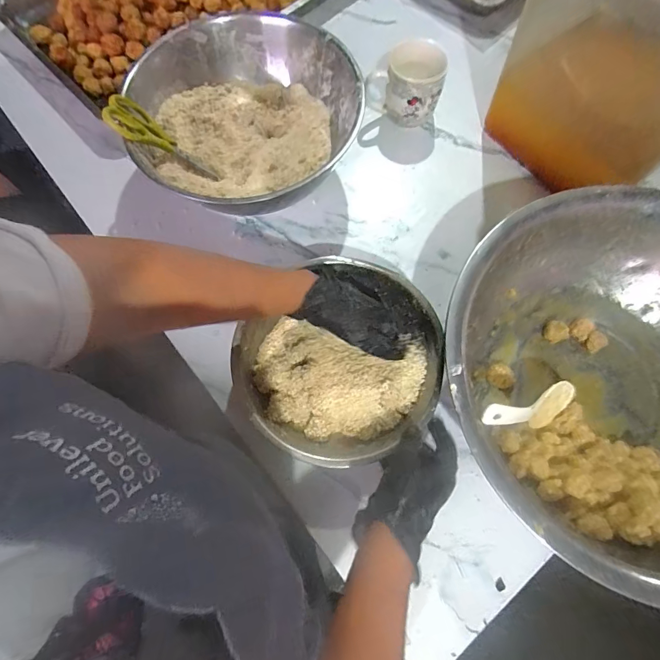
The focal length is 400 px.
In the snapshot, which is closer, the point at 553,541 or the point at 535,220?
the point at 553,541

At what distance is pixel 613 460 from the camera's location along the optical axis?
0.448 metres

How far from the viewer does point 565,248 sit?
50.8cm

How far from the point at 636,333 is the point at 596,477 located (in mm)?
219

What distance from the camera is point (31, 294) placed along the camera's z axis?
0.229 m

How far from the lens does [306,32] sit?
1.826 ft

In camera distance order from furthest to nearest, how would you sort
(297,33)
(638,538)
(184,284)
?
(297,33) > (638,538) > (184,284)

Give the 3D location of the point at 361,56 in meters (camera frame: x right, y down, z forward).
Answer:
(0.062, -0.536, 0.774)

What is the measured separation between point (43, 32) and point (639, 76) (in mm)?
941

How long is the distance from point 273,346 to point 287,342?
0.019 m

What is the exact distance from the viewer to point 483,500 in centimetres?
46.3

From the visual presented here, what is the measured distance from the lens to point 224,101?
0.582 m

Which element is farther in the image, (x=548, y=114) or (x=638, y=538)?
(x=548, y=114)

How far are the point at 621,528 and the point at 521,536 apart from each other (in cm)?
9.9

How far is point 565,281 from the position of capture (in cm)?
53.8

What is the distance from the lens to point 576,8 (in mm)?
532

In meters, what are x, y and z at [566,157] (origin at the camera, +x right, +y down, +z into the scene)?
(0.353, -0.258, 0.590)

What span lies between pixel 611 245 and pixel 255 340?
0.469 meters

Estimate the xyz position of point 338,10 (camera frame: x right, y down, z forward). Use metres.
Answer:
(0.017, -0.615, 0.760)

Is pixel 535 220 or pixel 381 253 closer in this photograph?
pixel 535 220

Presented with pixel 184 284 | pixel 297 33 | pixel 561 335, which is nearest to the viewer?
pixel 184 284

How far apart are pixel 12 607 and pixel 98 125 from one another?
28.48 inches

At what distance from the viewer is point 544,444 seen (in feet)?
1.549
